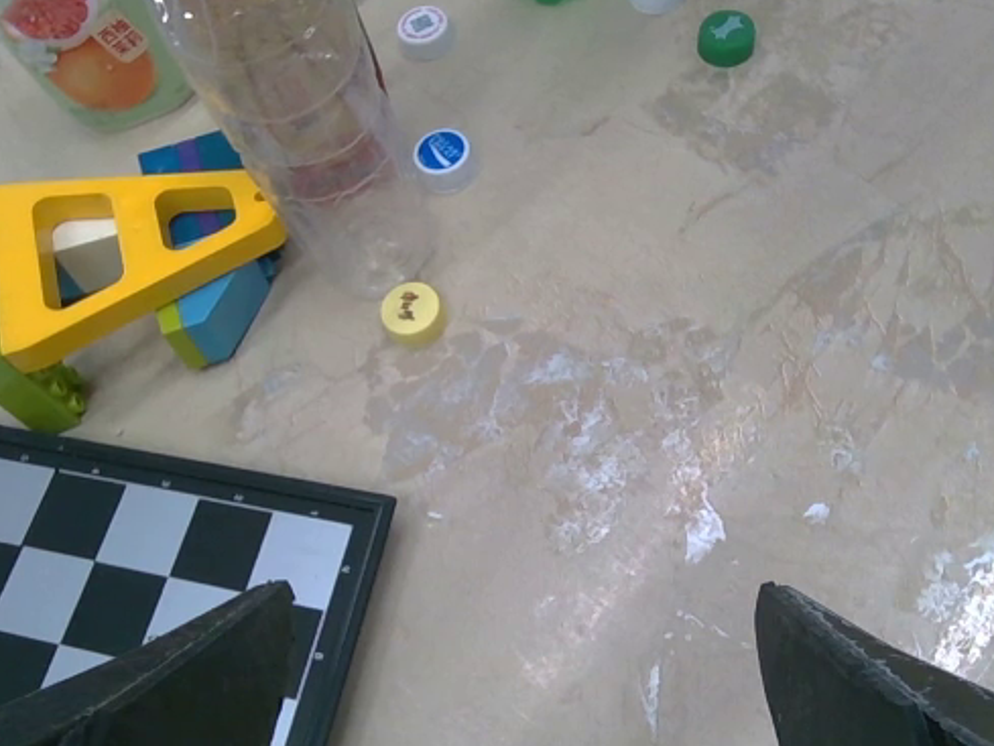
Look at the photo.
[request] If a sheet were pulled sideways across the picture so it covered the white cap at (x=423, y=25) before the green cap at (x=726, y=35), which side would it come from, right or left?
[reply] left
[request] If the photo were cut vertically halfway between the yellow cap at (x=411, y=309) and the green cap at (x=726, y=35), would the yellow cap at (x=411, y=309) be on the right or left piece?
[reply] left
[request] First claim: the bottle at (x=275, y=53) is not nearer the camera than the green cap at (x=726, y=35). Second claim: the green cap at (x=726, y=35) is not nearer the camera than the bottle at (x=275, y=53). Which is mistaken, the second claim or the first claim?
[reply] the first claim
